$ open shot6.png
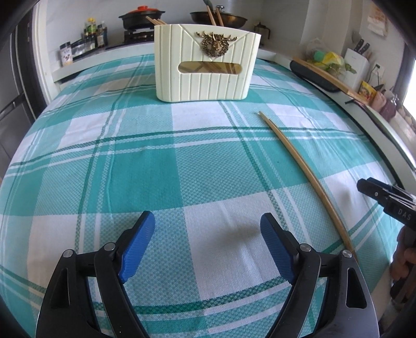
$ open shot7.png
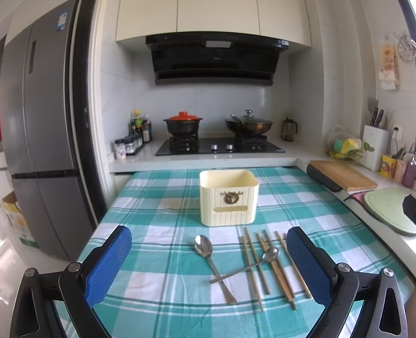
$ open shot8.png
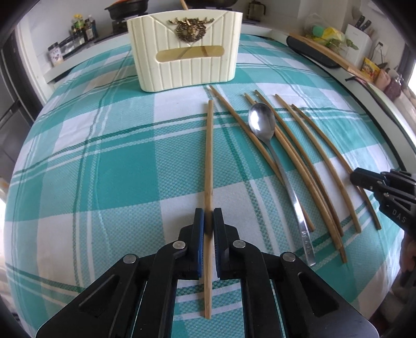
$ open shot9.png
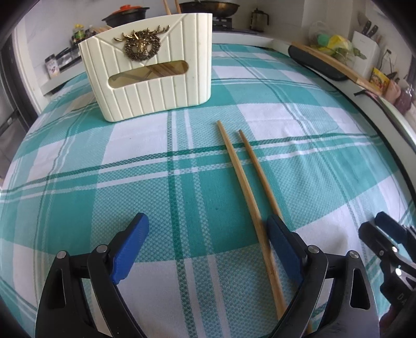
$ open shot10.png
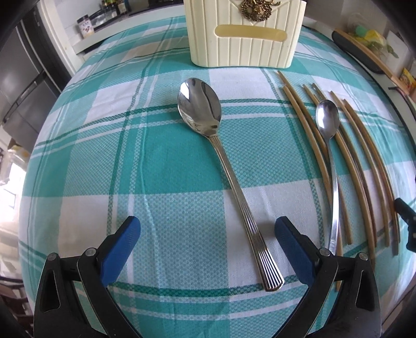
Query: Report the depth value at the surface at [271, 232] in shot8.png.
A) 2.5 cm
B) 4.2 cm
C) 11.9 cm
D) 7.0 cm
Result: C) 11.9 cm
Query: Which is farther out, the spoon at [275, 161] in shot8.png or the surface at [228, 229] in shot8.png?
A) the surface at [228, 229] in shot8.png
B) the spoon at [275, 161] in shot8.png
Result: B) the spoon at [275, 161] in shot8.png
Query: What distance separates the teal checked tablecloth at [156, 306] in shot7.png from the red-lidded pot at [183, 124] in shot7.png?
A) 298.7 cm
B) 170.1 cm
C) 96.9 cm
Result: C) 96.9 cm
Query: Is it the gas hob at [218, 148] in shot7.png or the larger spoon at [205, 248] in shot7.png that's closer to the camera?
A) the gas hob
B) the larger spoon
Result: B) the larger spoon
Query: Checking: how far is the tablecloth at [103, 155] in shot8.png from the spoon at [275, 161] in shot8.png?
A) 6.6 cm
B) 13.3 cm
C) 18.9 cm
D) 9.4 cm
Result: C) 18.9 cm
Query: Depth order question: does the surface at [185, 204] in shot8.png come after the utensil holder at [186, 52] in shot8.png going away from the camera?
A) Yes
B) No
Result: B) No
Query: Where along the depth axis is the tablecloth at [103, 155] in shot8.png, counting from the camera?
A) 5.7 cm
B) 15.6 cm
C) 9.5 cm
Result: B) 15.6 cm
